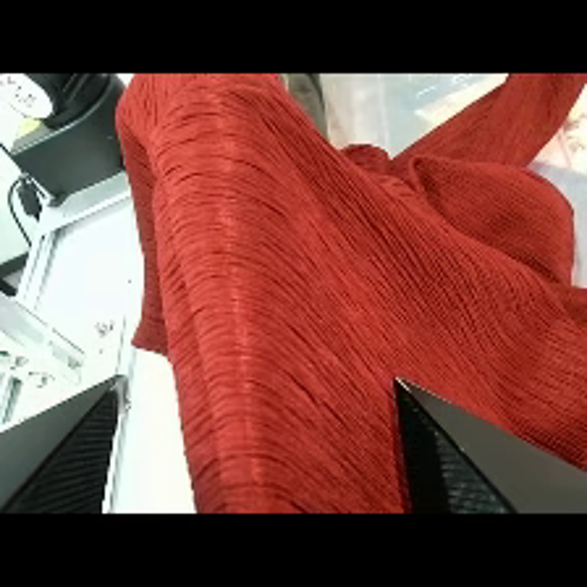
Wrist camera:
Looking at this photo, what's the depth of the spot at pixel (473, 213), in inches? 16.1 in
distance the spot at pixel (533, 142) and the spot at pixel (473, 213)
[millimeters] 86 mm
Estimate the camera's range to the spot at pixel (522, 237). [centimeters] 38.5 cm
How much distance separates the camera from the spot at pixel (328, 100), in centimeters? 61.9 cm
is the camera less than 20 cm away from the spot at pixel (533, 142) No
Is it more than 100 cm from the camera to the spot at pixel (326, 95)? No
